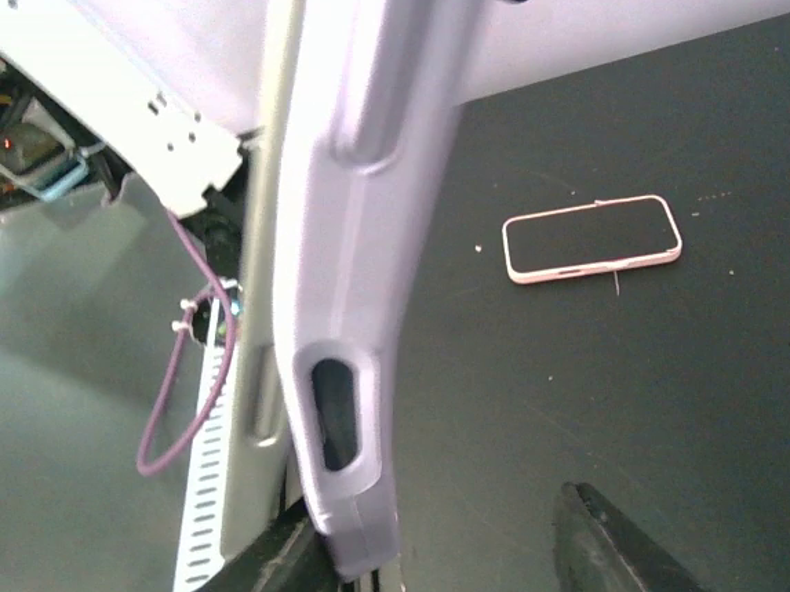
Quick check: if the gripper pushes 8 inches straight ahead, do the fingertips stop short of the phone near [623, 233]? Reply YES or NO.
YES
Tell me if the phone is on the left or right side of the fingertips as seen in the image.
right
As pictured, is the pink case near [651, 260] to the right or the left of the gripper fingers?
right
